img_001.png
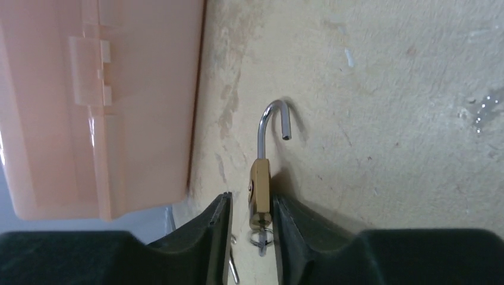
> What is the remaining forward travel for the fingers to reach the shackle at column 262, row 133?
3.3cm ahead.
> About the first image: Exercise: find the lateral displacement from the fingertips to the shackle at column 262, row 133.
About 0.5cm right.
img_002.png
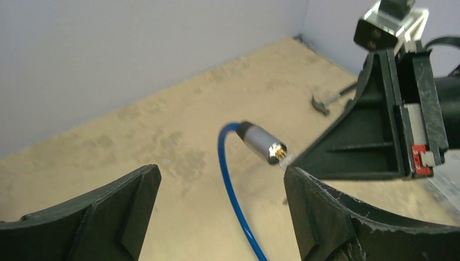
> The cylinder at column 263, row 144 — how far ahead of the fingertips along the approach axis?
Roughly 5.8cm ahead of the tips.
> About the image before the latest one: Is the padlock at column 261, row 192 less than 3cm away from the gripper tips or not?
yes
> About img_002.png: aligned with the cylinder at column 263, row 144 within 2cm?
no
